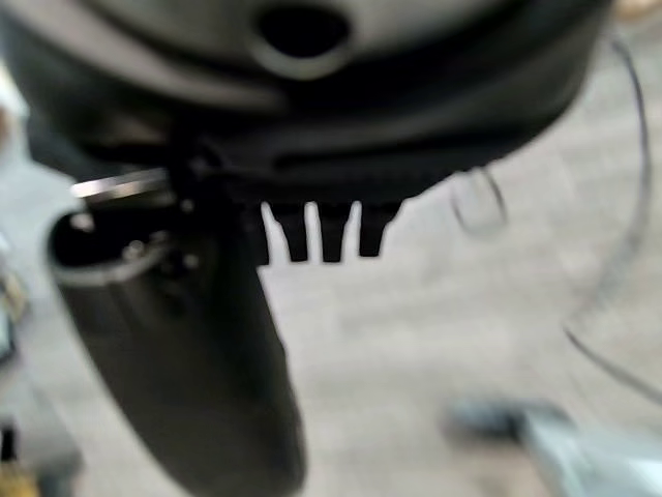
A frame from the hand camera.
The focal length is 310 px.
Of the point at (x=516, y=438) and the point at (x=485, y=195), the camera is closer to the point at (x=516, y=438).
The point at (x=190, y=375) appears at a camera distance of 0.07 m.
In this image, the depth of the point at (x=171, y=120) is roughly 0.05 m.
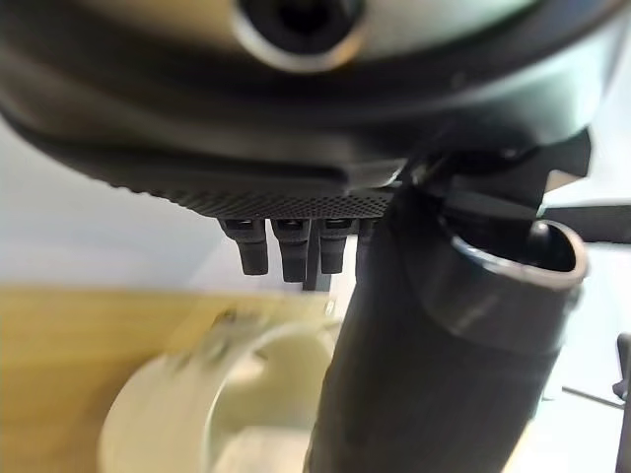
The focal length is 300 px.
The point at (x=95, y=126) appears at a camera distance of 0.05 m.
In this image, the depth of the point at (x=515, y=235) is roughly 0.06 m.
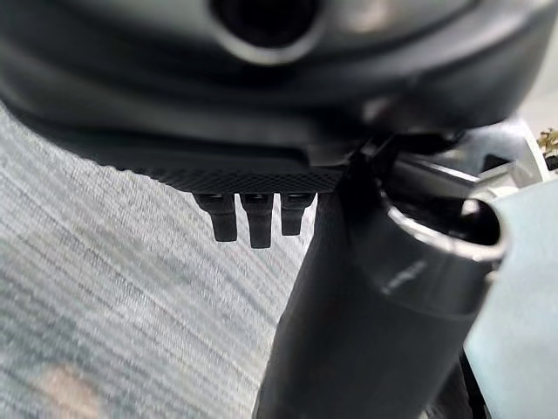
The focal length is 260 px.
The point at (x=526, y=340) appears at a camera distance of 0.49 m.
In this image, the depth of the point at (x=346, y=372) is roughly 0.06 m.
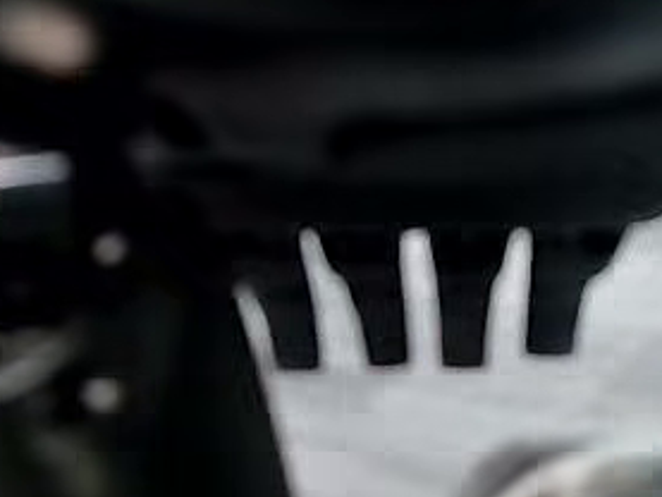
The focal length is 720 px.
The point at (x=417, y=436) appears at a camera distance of 0.65 m.
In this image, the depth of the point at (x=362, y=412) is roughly 0.68 m.
